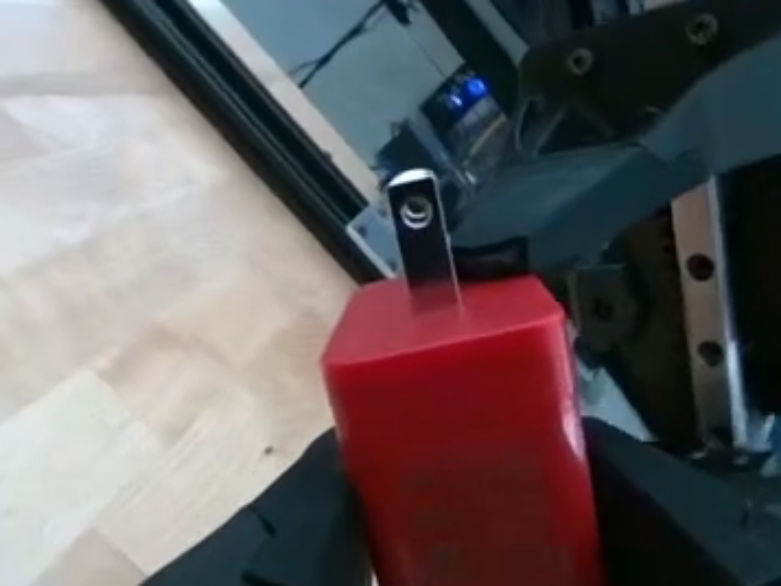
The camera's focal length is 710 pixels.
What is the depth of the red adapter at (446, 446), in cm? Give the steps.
Real size ≈ 2.7 cm
Endpoints: (346, 461), (580, 427)
Size in the image = √((580 - 346)² + (461 - 427)²) = 236 px
Distance from the camera = focal length × real size / size in the image = 710 × 2.7 / 236 = 8.1 cm
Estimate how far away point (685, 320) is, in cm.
16.2
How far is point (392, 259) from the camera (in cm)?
50.7
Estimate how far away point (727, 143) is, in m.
0.123
